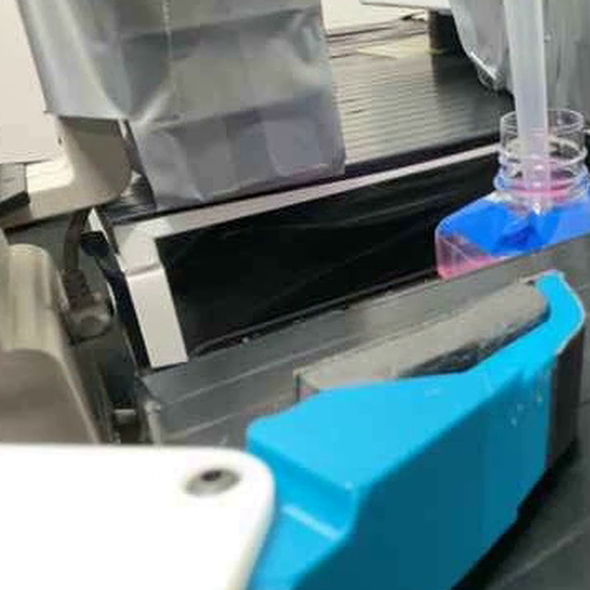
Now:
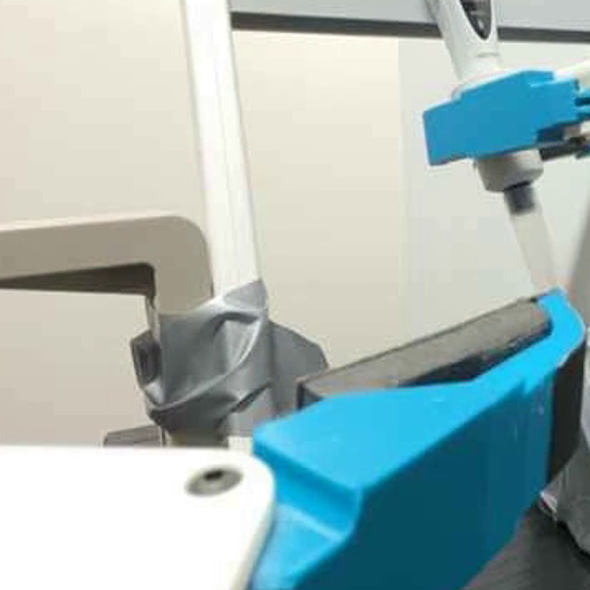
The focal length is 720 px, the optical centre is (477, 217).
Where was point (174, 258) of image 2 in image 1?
out of view
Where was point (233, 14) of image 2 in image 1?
out of view
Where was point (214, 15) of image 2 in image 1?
out of view
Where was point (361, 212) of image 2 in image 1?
out of view
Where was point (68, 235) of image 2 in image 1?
out of view
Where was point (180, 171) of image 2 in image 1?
out of view
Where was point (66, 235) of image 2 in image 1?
out of view
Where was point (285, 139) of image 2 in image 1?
out of view
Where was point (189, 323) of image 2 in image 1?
out of view
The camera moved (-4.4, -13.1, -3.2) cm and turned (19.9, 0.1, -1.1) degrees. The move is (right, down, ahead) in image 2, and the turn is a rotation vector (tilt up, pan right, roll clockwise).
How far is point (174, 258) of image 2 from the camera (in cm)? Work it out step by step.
Match in image 1: out of view, so can't triangulate
Depth: about 31.3 cm
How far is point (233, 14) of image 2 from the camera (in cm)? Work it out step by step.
Match in image 1: out of view, so can't triangulate
Depth: about 36.6 cm
